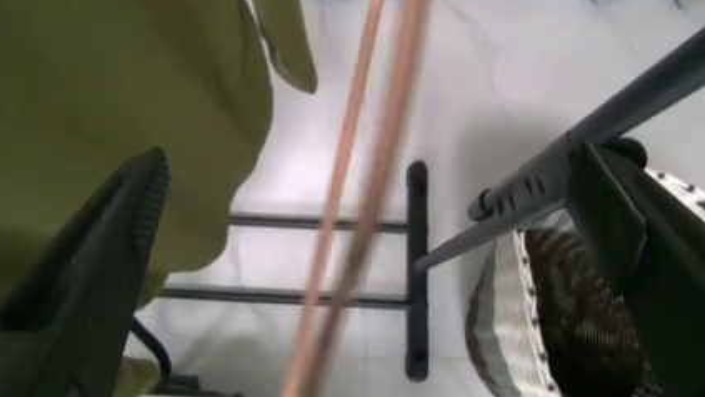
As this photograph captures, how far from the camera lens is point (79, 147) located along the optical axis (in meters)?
0.329

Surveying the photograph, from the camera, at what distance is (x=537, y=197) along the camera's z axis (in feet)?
1.440

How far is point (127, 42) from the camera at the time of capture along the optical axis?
1.028ft

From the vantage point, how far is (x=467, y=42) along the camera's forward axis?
113.4cm

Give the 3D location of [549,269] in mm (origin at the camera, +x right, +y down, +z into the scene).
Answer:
(358, 128, 1001)

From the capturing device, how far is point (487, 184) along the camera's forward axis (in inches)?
42.41

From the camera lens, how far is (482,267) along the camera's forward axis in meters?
1.038

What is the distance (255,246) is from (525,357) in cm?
56.1

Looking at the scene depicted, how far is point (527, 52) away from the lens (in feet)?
3.736

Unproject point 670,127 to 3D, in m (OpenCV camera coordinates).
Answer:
(0.663, -0.149, 1.136)

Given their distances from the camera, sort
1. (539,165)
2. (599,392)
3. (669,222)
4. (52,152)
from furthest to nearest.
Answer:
(599,392) > (539,165) > (52,152) > (669,222)

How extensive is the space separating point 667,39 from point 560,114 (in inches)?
12.30

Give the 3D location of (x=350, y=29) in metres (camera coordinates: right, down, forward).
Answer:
(-0.005, -0.359, 1.125)

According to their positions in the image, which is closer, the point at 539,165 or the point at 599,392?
the point at 539,165

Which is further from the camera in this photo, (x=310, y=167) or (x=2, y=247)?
(x=310, y=167)

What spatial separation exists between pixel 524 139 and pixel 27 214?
3.167ft

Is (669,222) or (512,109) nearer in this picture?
(669,222)

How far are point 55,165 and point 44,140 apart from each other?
2.4 cm

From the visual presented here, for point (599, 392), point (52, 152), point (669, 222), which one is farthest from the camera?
point (599, 392)

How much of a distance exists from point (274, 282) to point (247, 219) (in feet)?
0.429

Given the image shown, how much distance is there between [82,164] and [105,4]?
11.1 centimetres

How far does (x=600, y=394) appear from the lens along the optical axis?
0.993m

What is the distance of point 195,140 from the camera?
0.461 metres
